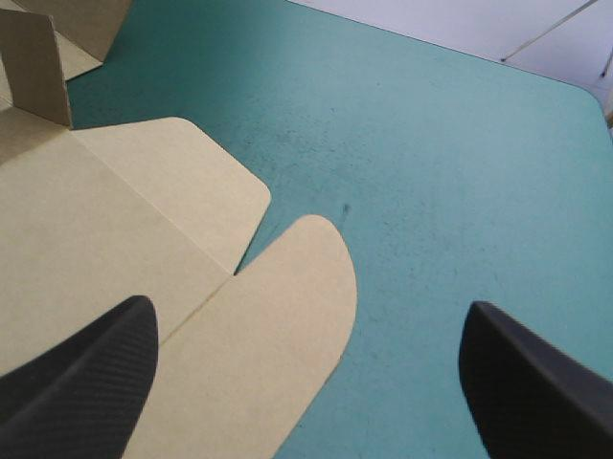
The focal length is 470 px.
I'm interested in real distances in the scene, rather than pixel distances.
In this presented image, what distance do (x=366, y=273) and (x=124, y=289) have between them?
7.37 inches

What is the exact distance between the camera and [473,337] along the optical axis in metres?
0.113

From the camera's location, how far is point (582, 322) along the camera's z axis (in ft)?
1.332

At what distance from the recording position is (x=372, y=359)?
1.137 feet

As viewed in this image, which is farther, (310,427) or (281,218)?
(281,218)

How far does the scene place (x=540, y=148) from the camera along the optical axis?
55.4 cm

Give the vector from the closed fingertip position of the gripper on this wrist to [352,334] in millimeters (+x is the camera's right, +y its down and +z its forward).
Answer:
(34, 63, 233)

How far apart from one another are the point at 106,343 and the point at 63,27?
0.523 metres

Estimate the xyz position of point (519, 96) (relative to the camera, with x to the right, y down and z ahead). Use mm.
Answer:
(278, -145, 619)

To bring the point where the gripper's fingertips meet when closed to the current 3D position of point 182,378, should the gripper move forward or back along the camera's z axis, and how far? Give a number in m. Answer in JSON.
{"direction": "forward", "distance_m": 0.189}

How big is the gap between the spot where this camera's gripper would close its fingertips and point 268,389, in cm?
21.7

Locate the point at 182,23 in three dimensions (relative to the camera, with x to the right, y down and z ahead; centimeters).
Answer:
(-14.7, -22.1, 57.2)

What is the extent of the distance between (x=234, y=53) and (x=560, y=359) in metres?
0.524

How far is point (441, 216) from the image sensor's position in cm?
45.1

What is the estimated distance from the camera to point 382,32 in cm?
65.6

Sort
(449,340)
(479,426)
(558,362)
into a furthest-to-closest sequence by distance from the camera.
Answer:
(449,340)
(479,426)
(558,362)

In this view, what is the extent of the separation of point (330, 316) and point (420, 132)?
260 millimetres

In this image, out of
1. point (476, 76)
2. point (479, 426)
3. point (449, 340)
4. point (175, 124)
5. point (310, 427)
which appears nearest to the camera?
point (479, 426)

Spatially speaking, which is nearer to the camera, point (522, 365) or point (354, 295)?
point (522, 365)

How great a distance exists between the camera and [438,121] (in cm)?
54.8

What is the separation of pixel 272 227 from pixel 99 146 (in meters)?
0.168

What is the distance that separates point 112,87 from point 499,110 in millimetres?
446

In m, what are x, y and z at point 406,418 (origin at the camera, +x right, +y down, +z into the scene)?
(0.069, 0.144, 0.325)

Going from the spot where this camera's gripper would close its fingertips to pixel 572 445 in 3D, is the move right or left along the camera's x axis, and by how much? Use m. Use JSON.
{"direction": "right", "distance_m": 0.041}

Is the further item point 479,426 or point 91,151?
point 91,151

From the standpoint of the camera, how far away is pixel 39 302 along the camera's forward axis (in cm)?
31.4

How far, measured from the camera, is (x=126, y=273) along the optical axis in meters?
0.342
